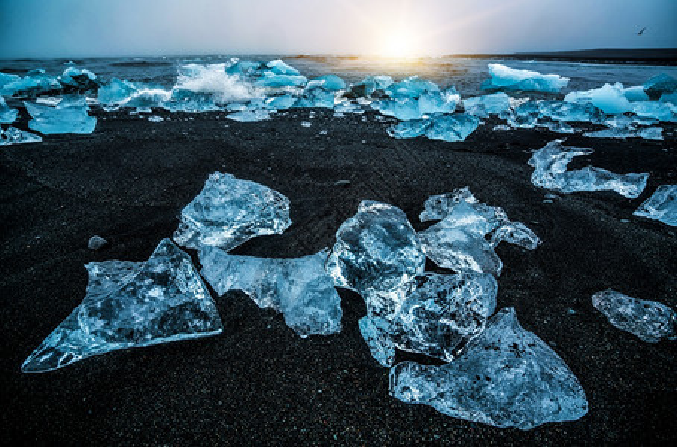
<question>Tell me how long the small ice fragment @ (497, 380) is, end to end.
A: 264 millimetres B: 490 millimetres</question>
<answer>B</answer>
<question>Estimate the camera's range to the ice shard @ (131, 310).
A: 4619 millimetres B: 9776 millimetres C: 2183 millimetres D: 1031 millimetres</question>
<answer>D</answer>
